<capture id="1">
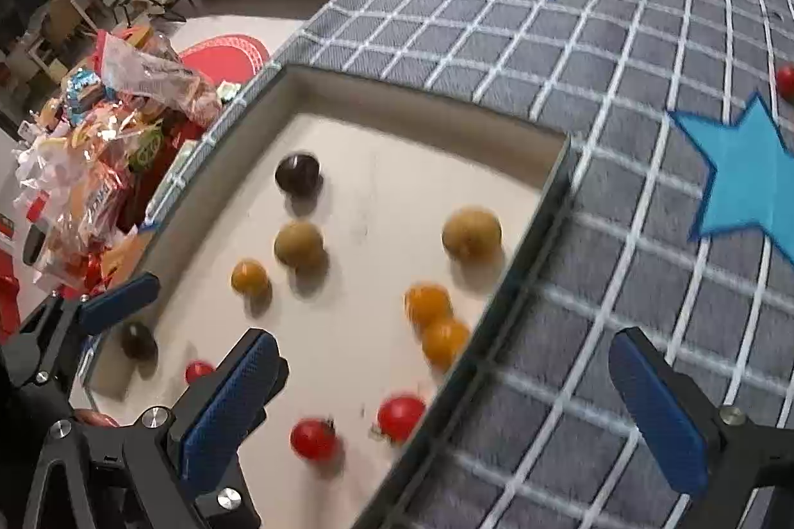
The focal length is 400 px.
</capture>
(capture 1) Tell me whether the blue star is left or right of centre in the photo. right
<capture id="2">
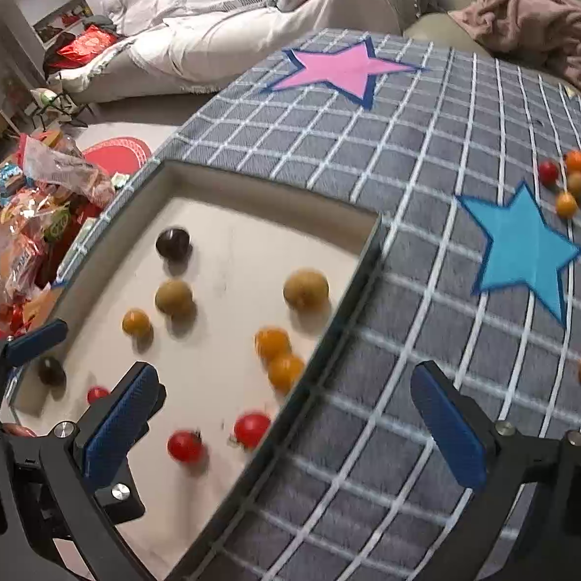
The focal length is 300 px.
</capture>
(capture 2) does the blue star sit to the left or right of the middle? right
